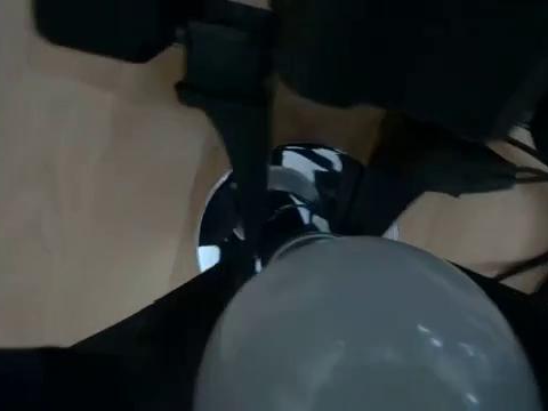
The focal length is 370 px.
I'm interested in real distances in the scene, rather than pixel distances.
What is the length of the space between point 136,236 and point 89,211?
2.5cm

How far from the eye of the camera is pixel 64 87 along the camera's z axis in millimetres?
179

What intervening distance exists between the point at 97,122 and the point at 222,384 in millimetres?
158

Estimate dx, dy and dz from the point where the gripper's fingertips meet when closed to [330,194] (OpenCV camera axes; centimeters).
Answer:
(1.0, -2.4, 7.4)

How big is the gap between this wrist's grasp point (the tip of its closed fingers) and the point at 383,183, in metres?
0.056

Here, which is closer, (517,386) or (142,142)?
(517,386)

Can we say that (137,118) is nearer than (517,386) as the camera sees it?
No

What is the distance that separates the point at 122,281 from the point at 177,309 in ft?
0.442

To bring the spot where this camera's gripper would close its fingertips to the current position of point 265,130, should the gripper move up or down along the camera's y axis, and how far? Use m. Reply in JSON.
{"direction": "up", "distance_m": 0.045}

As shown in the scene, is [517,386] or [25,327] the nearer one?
[517,386]

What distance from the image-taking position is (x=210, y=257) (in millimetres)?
193

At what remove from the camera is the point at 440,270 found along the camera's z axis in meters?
0.066

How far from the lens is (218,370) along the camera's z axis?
6.4cm

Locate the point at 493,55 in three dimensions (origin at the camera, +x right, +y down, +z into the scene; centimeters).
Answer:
(3.8, -2.6, 6.2)

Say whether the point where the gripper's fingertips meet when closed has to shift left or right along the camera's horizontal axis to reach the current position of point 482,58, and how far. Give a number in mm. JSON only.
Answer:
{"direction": "right", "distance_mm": 19}

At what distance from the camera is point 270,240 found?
0.180 meters

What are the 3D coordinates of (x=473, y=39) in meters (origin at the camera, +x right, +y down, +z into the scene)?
(0.034, -0.029, 0.061)

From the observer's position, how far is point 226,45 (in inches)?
4.52

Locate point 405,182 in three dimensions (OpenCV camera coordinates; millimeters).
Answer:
(53, -9, 145)

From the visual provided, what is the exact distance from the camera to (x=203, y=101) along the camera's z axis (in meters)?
0.122

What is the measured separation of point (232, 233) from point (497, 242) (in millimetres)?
153

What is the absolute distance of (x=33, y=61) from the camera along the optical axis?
176 mm

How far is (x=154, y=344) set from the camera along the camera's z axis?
6.2 cm

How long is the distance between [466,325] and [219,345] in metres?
0.043

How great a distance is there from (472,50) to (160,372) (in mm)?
77
